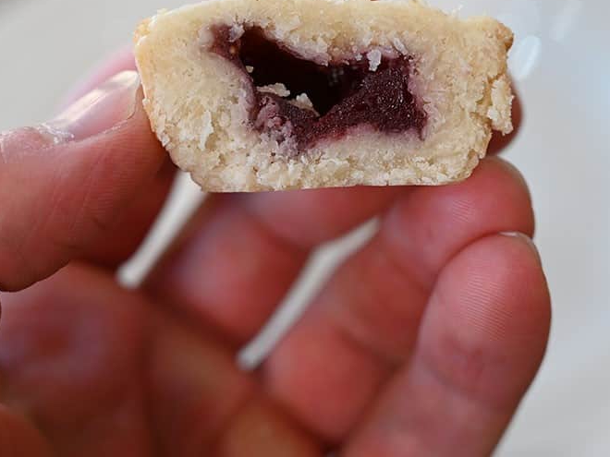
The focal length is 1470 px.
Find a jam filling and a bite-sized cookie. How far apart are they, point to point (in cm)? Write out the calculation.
Jam filling: pixel (318, 90), depth ≈ 17.1 cm
Bite-sized cookie: pixel (321, 90), depth ≈ 17.1 cm
Gap in the image plane ≈ 0.0 cm
Depth gap = 17.1 - 17.1 = 0.0 cm
Straight-line distance = √(gap in the image plane² + depth gap²) = √(0.0² + 0.0²) = 0.0 cm
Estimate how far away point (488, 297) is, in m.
0.169
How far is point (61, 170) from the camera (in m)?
0.157
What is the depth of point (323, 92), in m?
0.171
